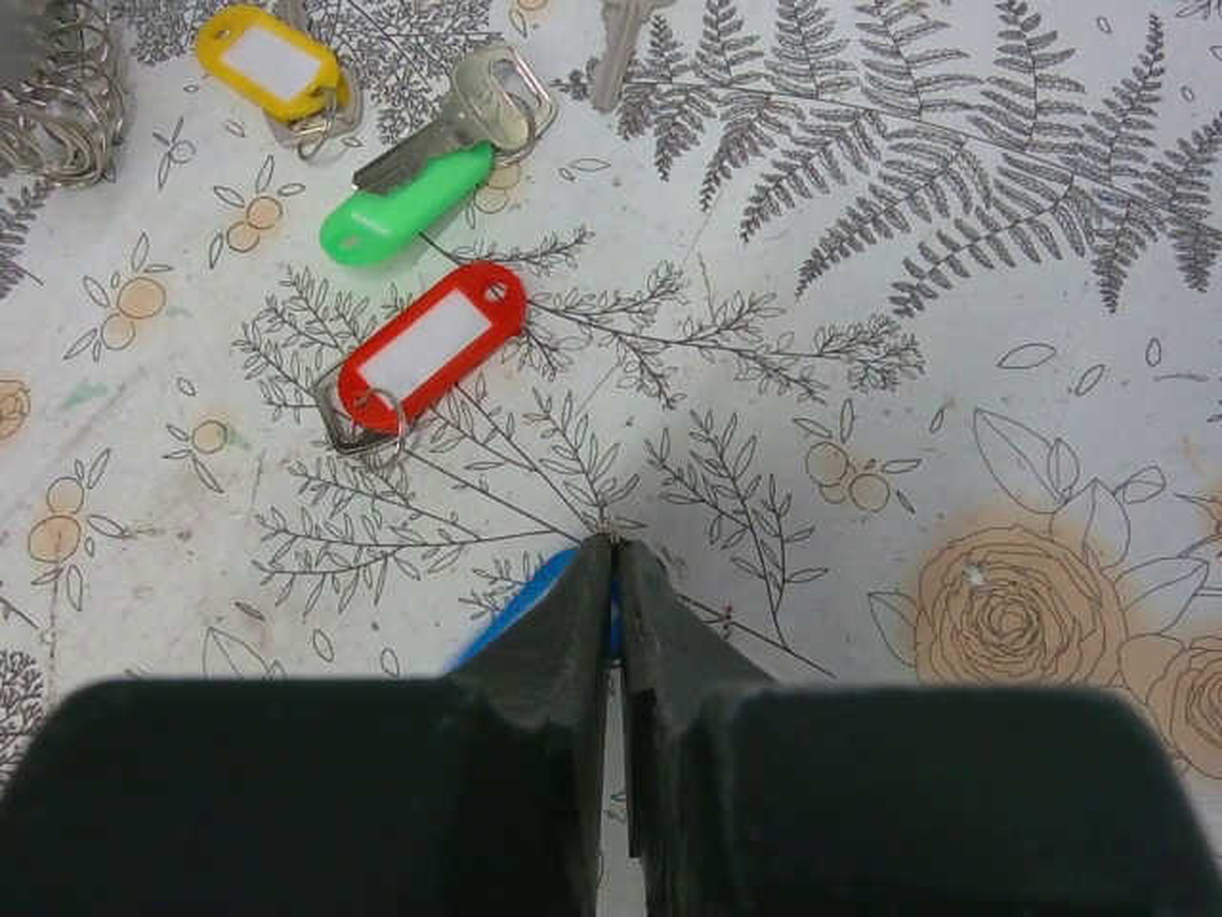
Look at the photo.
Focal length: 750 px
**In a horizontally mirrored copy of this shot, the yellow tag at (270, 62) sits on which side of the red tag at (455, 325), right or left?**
right

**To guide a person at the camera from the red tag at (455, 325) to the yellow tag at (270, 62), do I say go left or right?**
left

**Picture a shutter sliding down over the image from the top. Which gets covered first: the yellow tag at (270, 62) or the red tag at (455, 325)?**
the yellow tag

